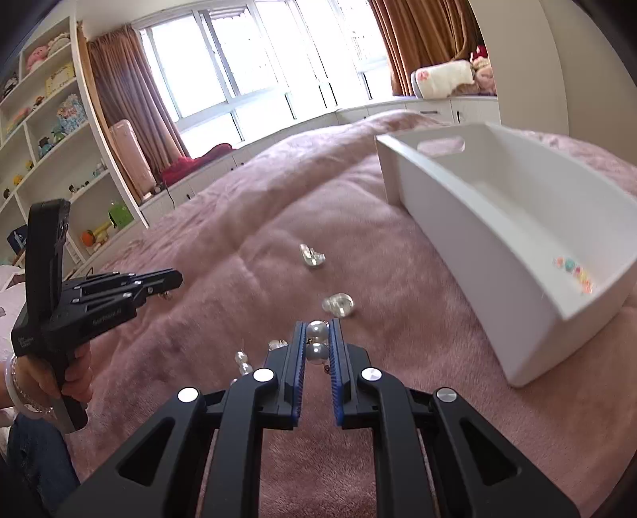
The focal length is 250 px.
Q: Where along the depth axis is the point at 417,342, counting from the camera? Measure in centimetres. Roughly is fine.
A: 17 cm
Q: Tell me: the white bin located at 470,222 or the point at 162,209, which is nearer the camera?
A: The white bin located at 470,222
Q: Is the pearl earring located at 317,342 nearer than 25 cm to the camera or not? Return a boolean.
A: True
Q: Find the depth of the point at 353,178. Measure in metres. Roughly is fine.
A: 0.39 m
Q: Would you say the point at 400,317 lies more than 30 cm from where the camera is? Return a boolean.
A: False
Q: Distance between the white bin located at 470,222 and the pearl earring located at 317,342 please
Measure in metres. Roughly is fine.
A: 0.11 m
